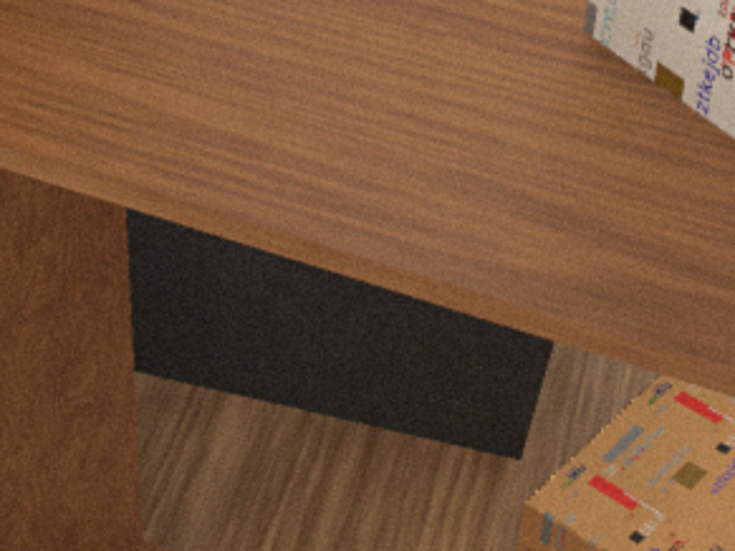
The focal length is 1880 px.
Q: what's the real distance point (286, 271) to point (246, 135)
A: 0.335 meters.
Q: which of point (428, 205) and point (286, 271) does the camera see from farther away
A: Point (286, 271).
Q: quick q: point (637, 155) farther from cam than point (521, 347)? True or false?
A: False.
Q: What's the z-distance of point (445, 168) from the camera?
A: 0.350 meters.
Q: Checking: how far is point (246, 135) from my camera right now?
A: 0.355 meters.
